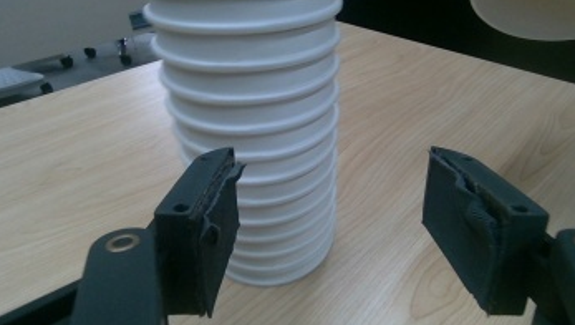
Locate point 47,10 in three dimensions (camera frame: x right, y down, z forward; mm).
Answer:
(-844, -533, 1255)

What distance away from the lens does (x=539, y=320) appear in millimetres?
67

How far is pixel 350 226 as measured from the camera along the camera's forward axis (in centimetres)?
25.7

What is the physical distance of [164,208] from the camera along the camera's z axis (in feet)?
0.239

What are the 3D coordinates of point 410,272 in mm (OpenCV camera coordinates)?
(77, 69, 225)

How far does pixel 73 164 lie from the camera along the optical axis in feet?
1.073

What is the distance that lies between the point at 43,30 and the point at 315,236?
4.847 ft

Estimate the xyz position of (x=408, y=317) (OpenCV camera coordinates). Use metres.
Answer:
(0.068, 0.087, 0.202)

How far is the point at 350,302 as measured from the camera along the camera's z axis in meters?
0.211

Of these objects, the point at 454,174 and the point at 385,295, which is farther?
the point at 385,295

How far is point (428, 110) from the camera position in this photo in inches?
15.11

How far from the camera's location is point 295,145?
166 mm

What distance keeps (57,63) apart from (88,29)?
0.866 metres

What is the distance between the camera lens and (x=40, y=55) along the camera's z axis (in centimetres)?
131.4

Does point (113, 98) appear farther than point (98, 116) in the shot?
Yes

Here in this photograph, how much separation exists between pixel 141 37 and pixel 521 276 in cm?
261.0

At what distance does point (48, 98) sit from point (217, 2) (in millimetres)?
404

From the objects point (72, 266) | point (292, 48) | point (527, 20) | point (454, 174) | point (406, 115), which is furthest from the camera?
point (406, 115)

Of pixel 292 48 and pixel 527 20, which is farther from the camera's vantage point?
pixel 527 20

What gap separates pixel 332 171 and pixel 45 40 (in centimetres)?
148.8

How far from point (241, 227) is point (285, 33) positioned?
0.102 m

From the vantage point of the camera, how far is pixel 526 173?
0.296 metres

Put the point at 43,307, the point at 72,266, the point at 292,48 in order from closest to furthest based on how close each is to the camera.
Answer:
the point at 43,307, the point at 292,48, the point at 72,266
